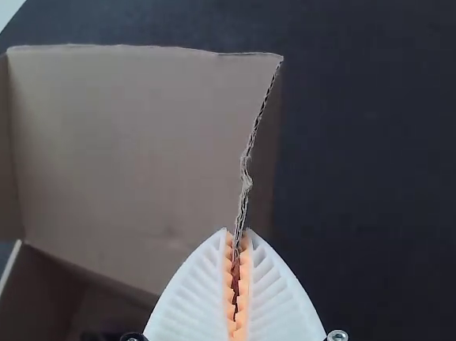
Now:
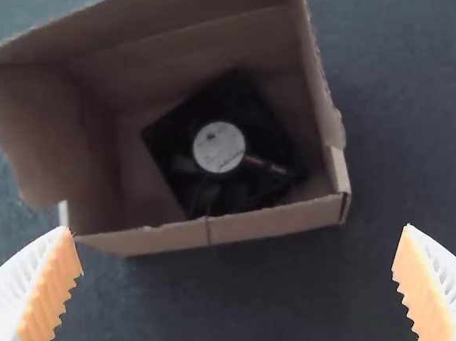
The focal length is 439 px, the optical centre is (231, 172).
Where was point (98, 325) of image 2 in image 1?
out of view
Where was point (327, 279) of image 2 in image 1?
out of view
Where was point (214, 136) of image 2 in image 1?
out of view
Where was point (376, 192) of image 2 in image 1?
out of view
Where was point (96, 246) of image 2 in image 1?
out of view
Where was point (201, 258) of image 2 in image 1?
out of view
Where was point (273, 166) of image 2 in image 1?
out of view
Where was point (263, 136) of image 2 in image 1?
out of view
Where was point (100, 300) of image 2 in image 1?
out of view
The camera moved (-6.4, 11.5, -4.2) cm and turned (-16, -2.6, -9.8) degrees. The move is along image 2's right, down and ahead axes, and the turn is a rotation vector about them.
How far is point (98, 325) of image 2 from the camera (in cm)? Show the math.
Same point in image 1: out of view, so can't triangulate
Estimated depth ≈ 32.2 cm
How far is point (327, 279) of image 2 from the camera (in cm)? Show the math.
Same point in image 1: out of view, so can't triangulate
Estimated depth ≈ 29.9 cm
